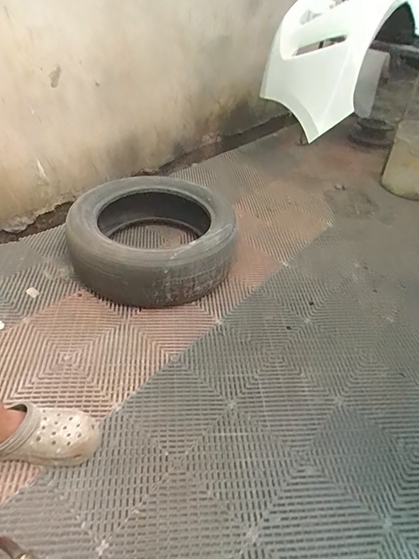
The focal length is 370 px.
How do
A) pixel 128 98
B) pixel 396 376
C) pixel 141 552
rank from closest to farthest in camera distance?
pixel 141 552 < pixel 396 376 < pixel 128 98

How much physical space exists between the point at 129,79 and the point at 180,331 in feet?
3.836

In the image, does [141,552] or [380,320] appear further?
[380,320]

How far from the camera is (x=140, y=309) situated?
3.770 ft

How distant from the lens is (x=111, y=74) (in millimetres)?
1556

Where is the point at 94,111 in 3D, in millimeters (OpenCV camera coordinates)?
(-482, -703, 1566)

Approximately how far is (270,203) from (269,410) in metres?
0.999

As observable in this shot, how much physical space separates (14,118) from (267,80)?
3.568ft

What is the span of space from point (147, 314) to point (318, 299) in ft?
1.869

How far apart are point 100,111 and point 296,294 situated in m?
1.120

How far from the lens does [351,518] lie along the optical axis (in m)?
0.759

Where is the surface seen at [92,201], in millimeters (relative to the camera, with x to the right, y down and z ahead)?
(-383, -255, 1217)

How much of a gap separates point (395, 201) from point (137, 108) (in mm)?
1284

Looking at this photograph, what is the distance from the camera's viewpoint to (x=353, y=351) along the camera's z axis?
1099 mm

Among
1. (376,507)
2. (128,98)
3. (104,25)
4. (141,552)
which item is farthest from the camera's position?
(128,98)

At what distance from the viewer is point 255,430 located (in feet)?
2.911

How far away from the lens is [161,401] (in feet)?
3.041

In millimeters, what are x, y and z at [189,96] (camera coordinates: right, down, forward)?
(-102, -915, 1873)

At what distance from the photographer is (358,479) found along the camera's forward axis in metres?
0.826

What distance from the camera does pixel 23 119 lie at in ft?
4.281

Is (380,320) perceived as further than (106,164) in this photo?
No

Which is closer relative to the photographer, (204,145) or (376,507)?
(376,507)

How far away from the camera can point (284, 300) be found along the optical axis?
4.075 ft
